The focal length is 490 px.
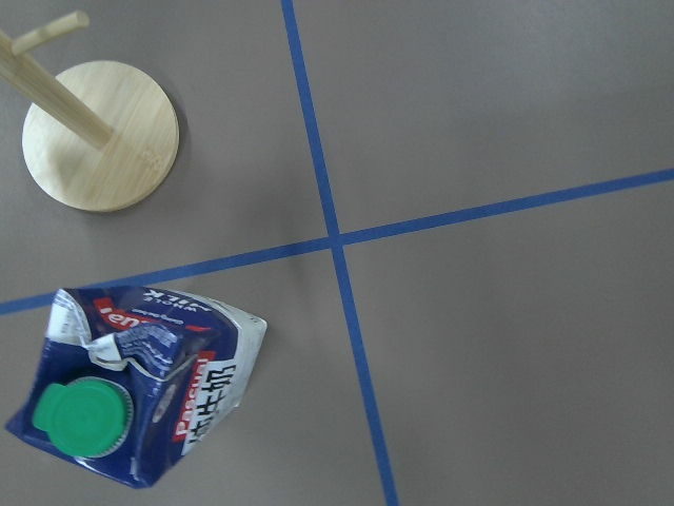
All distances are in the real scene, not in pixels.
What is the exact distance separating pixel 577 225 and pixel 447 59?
182mm

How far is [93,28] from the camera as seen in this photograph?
425 mm

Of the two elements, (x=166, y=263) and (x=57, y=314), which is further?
(x=166, y=263)

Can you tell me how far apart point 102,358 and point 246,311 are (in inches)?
7.56

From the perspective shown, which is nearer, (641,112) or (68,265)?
(68,265)

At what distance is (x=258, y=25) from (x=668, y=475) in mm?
507

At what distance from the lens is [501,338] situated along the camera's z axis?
1.319 feet

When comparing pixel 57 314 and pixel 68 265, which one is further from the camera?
pixel 68 265

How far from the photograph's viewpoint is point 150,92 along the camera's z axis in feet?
1.33

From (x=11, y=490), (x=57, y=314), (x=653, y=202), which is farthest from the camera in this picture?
(x=653, y=202)

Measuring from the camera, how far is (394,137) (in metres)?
0.42

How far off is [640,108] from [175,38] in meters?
0.41

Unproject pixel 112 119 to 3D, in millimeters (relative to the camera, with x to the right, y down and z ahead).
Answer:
(-185, -112, 403)

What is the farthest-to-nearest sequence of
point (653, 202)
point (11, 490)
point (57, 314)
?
1. point (653, 202)
2. point (11, 490)
3. point (57, 314)

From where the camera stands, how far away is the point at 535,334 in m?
0.40

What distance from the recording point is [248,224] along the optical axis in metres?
0.41

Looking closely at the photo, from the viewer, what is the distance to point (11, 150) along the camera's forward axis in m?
0.41

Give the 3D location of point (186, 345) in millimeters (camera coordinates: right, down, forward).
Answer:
(-64, 38, 210)

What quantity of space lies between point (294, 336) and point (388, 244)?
0.357ft

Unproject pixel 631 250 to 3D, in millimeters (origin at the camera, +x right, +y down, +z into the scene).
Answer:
(248, -5, 413)

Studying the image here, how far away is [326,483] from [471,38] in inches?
15.53

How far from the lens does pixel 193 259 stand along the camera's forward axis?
15.89 inches

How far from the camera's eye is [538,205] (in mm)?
416
